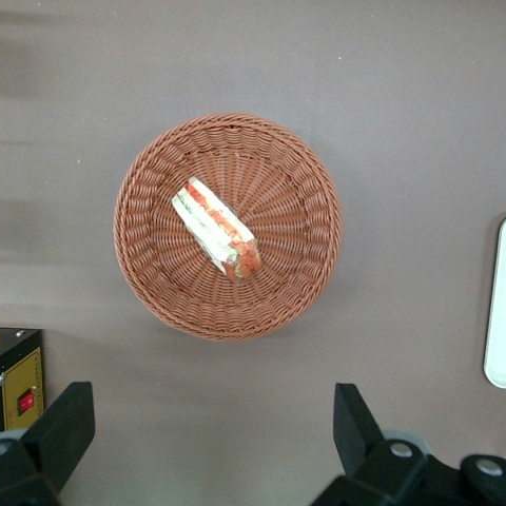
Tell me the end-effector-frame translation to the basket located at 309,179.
9.5 cm right, 9.2 cm up, 39.0 cm forward
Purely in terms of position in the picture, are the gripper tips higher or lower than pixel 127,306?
Lower
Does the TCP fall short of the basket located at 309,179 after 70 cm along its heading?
No
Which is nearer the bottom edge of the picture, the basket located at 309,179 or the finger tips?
The finger tips
